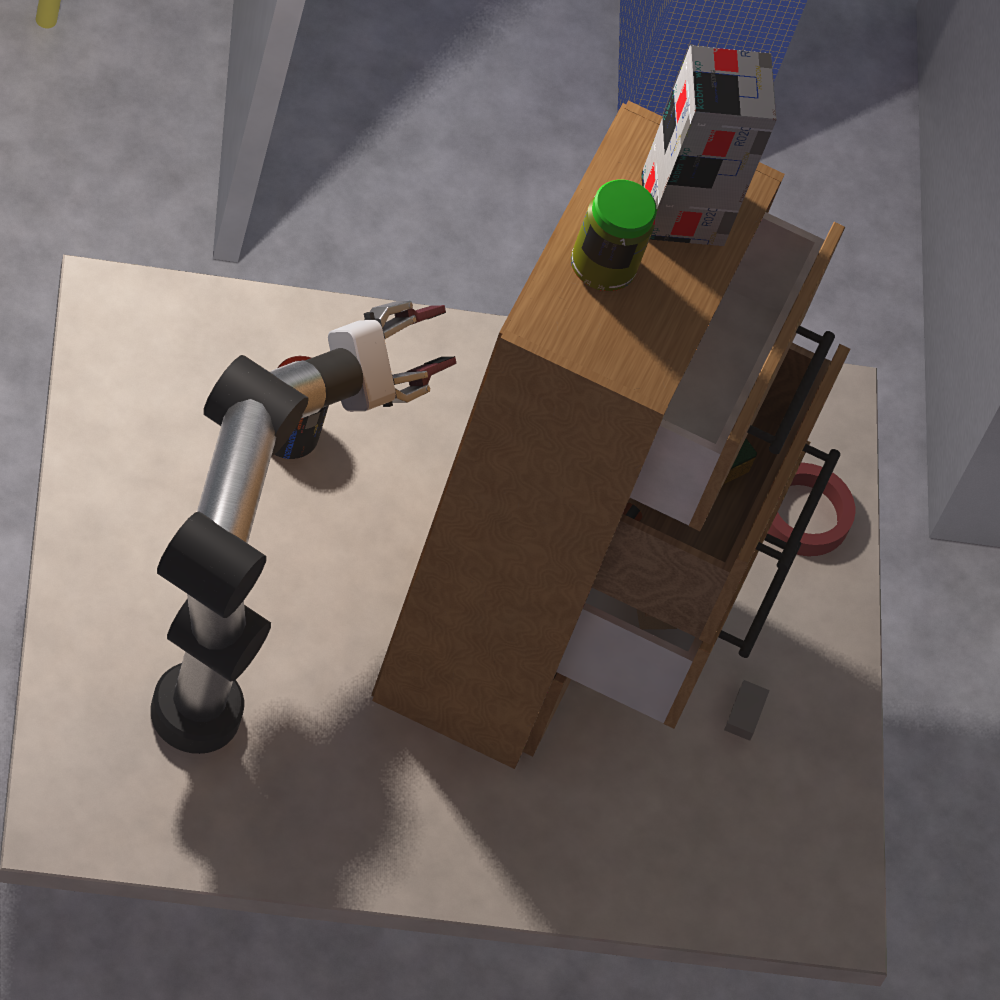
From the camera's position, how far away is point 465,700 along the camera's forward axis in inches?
177.57

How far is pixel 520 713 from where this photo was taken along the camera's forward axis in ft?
14.723

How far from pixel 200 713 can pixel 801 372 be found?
69.5 cm

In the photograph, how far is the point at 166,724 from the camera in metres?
4.484

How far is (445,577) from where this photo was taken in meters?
4.353

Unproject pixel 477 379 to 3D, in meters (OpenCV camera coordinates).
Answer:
(-0.024, -0.130, 4.819)

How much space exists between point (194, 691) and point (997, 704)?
1447 mm

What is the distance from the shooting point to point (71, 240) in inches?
222.30

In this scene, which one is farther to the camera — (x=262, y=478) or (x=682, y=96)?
(x=262, y=478)

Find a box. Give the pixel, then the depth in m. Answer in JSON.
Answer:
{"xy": [710, 143], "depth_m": 3.985}

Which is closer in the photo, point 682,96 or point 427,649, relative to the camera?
point 682,96

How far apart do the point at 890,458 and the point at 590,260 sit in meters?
1.744

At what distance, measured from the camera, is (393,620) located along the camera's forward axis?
15.217 ft

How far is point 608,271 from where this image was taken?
13.241ft

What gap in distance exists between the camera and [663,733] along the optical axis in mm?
4631

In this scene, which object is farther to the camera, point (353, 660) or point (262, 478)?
point (353, 660)

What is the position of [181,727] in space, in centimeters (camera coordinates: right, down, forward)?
(-32.0, 22.9, 448.2)

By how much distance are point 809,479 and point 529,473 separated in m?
0.725
